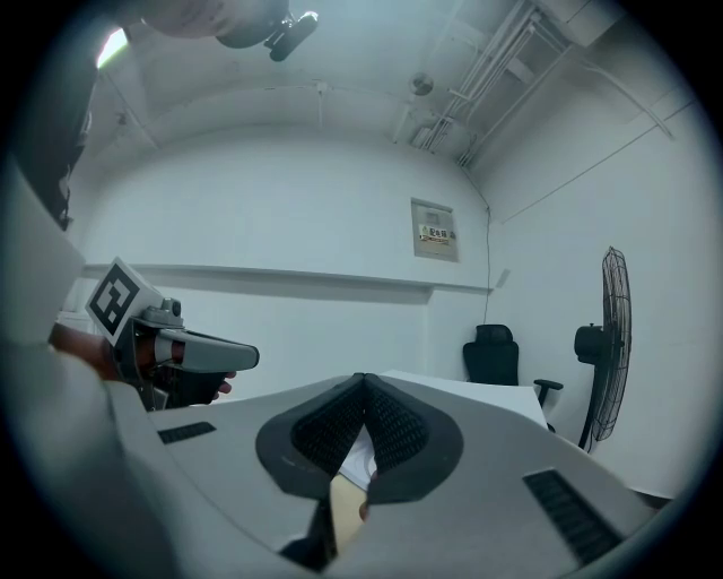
The distance from the camera to the black office chair at (490, 353) is 1.13m.
The distance from the camera to the white table at (475, 392) is 0.32m.
The distance from the camera to pixel (419, 334) is 1.32m.
The distance from the camera to pixel (250, 217) is 1.05m.
The distance from the camera to pixel (430, 277) is 1.26m.
The distance from the camera to pixel (342, 197) is 1.23m.
Measured in 3D, the distance from pixel (430, 277) to the black office chair at (490, 353) is 0.79m.
